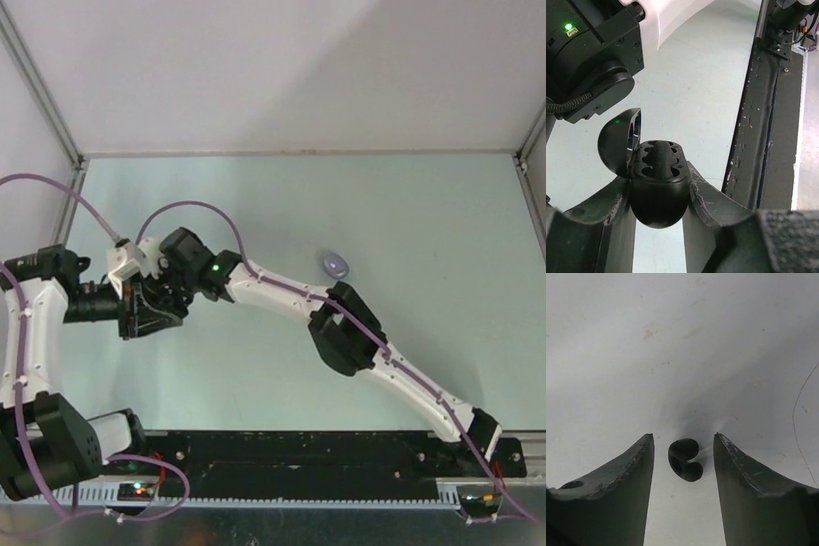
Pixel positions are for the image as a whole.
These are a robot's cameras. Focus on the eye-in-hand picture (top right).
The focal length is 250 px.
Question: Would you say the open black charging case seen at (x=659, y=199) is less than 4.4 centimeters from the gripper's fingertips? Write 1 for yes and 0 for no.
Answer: 0

